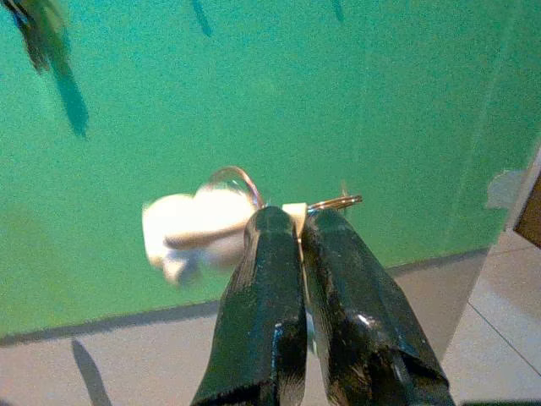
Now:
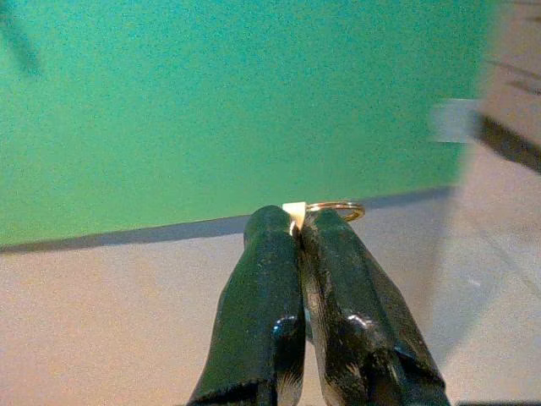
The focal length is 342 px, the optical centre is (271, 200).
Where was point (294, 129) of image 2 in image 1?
[394, 193]
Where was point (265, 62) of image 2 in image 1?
[388, 124]
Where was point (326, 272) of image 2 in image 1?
on the gripper
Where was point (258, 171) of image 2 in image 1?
hidden
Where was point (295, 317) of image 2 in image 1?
on the gripper
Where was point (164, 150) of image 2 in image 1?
hidden
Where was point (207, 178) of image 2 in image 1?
hidden
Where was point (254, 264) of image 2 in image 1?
on the gripper
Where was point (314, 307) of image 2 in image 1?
on the gripper
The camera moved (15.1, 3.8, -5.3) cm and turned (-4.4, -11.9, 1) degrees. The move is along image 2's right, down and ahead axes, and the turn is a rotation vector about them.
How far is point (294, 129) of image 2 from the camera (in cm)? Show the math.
In image 1: (394, 193)
Lens distortion: small
Corrected for the turn = (394, 193) rotated by (4.4, 11.9, -1) degrees = (483, 161)
Shift in x = 483 - 294 = 189 px
Pixels from centre = 483 - 271 = 212 px
Depth = (focal length × move right - pixels from centre × move ahead) / shift = (342 × 15.1 - 212 × (-5.3)) / 189 = (5164.2 - (-1123.6)) / 189 = 6287.8 / 189 = 33.3 cm
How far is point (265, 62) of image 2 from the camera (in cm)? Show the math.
In image 1: (388, 124)
Lens distortion: small
Corrected for the turn = (388, 124) rotated by (4.4, 11.9, -1) degrees = (477, 83)
Shift in x = 477 - 265 = 212 px
Pixels from centre = 477 - 271 = 206 px
Depth = (focal length × move right - pixels from centre × move ahead) / shift = (342 × 15.1 - 206 × (-5.3)) / 212 = (5164.2 - (-1091.8)) / 212 = 6256 / 212 = 29.5 cm
